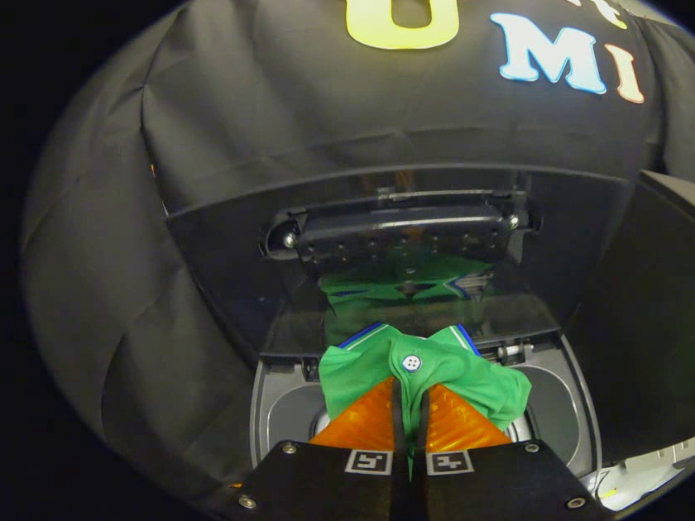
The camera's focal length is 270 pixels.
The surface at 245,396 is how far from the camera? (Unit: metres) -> 0.653 metres
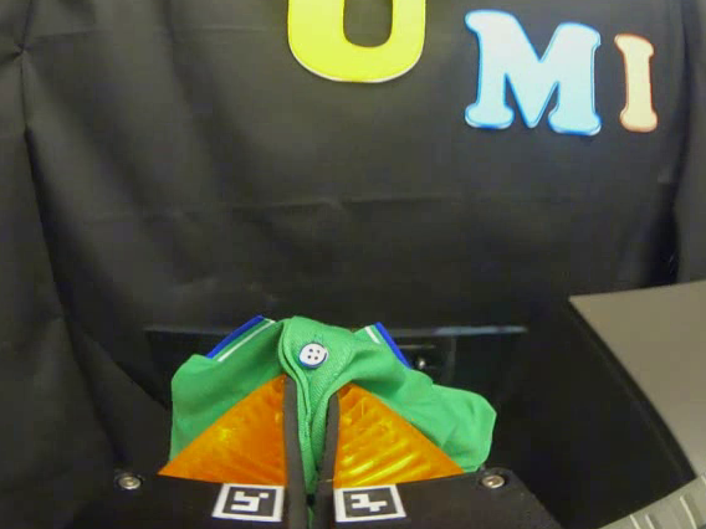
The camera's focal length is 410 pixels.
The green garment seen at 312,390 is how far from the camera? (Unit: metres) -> 0.134 metres
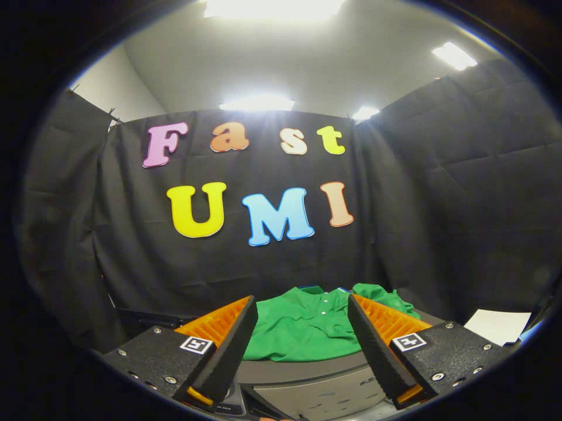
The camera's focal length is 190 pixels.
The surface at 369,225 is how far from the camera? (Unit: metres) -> 1.047 metres
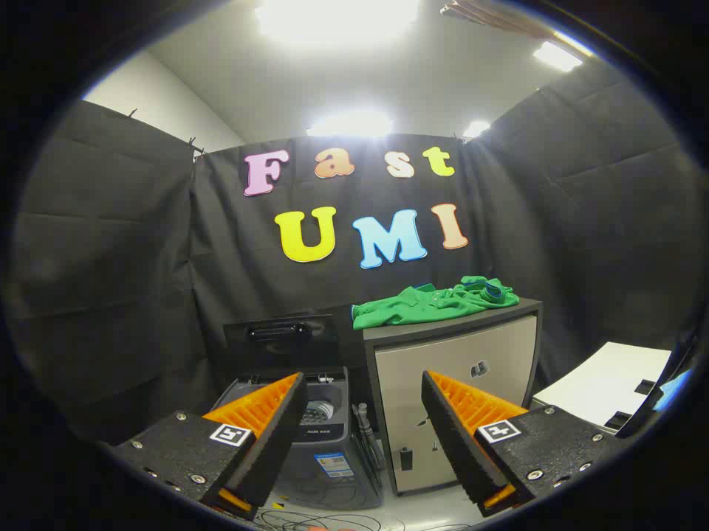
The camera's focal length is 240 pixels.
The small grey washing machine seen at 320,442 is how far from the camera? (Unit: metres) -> 0.292 metres
